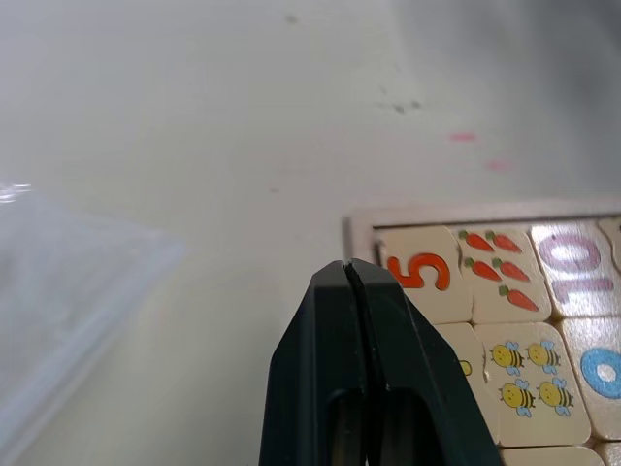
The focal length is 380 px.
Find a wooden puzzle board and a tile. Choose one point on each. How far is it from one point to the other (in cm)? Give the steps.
Wooden puzzle board: pixel (516, 282), depth ≈ 13.4 cm
Tile: pixel (541, 413), depth ≈ 11.3 cm
Offset in the image plane ≈ 3.7 cm
Depth offset = 13.4 - 11.3 = 2.1 cm
Distance = √(offset in the image plane² + depth offset²) = √(3.7² + 2.1²) = 4.3 cm
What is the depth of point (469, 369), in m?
0.119
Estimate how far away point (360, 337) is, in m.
0.067
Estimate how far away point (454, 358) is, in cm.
6.5
